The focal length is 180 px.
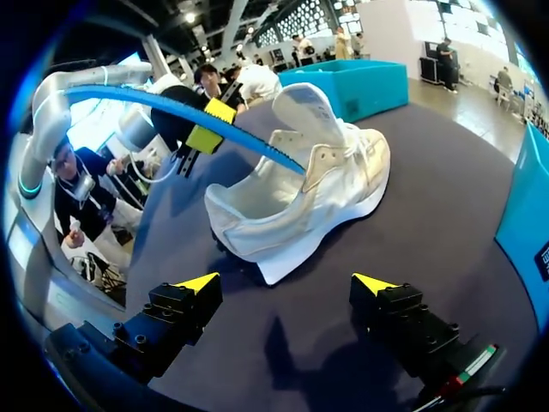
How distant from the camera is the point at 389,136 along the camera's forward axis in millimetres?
327

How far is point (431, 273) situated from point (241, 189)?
23.8 centimetres

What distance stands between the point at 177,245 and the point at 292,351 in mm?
282

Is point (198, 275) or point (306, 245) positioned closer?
point (306, 245)

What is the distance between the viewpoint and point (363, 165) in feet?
0.657

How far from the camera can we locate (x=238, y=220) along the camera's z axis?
0.487ft

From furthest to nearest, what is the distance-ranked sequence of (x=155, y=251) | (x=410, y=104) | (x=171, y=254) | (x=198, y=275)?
(x=410, y=104), (x=155, y=251), (x=171, y=254), (x=198, y=275)

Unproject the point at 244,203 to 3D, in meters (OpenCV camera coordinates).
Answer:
(-0.044, -0.008, 0.188)

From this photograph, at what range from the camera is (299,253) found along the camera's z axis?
202 millimetres

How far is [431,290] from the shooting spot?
13.6 centimetres

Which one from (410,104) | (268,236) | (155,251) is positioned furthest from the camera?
(410,104)

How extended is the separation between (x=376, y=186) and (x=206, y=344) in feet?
0.995

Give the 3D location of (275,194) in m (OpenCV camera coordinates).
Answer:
(-0.013, -0.019, 0.207)

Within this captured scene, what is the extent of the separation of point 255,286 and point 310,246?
0.279ft

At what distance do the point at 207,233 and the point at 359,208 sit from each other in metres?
0.251

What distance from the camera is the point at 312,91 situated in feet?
0.428

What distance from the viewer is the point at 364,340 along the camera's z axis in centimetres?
13.3

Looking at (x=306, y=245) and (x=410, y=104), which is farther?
(x=410, y=104)

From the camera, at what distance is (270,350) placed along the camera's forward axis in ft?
0.496

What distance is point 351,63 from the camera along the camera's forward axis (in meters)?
0.509

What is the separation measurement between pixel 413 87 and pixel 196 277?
0.999 metres

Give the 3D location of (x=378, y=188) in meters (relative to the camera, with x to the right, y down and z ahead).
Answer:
(0.124, -0.031, 0.220)

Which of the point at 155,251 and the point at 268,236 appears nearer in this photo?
the point at 268,236
